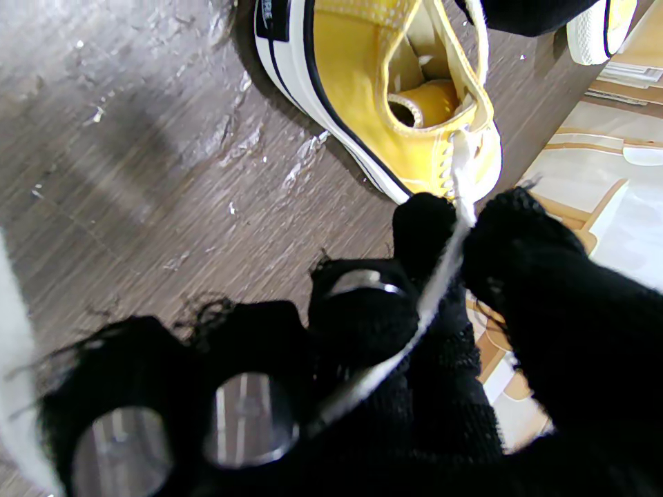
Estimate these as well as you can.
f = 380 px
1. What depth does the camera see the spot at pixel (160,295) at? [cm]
17.8 cm
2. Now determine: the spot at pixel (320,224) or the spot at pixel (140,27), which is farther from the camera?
The spot at pixel (320,224)
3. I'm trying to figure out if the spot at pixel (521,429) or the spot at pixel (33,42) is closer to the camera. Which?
The spot at pixel (33,42)
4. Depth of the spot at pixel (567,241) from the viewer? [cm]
7.7 cm
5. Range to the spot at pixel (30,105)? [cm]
10.9 cm
